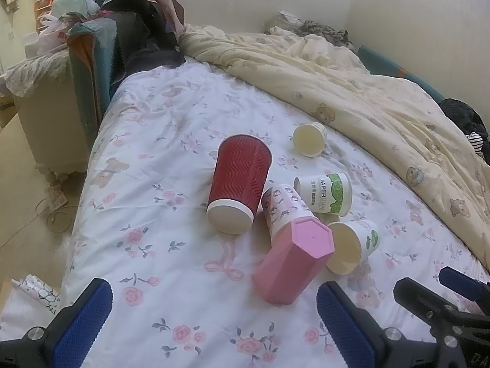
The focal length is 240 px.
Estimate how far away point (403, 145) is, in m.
0.457
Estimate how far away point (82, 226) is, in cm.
27.7
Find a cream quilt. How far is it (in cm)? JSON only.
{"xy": [388, 114], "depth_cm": 61.7}
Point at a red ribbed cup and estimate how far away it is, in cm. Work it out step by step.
Pixel: (244, 159)
Endpoints: (213, 178), (263, 189)
Span in pixels = √((263 − 213)² + (189 − 178)²) = 51 px
Actual span ≈ 6.7 cm
Distance = focal length × actual span ÷ span in pixels = 240 × 6.7 ÷ 51 = 31.5 cm
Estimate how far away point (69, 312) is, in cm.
7.6
